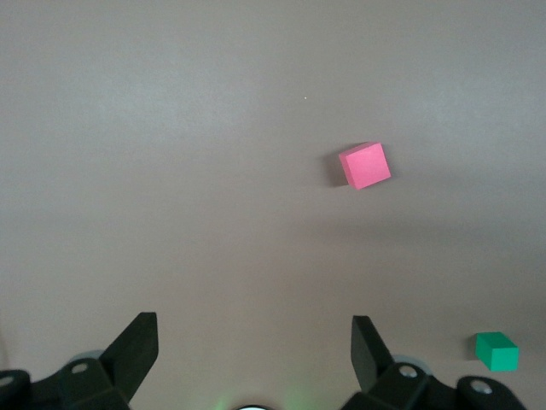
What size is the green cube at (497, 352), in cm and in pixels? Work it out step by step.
Real span: about 7.1 cm
Opposite edges: (497, 332), (497, 371)
Span in the image = 371 - 332 = 39 px
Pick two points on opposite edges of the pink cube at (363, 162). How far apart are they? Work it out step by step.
Real span: about 6.5 cm
Opposite edges: (358, 146), (372, 184)
Span in the image = sqrt((372 - 358)^2 + (184 - 146)^2) = 40 px
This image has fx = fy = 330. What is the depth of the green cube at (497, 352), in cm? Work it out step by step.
Depth = focal length * real span / span in the image = 330 * 7.1 / 39 = 60.1 cm
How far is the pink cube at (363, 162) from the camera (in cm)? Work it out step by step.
Depth = focal length * real span / span in the image = 330 * 6.5 / 40 = 53.6 cm
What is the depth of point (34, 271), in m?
0.641
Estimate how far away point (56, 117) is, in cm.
57.5
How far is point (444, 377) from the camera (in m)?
0.686
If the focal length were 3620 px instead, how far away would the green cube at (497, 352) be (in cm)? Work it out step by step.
Depth = focal length * real span / span in the image = 3620 * 7.1 / 39 = 659.0 cm
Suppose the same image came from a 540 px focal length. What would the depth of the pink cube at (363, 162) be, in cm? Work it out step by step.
Depth = focal length * real span / span in the image = 540 * 6.5 / 40 = 87.8 cm
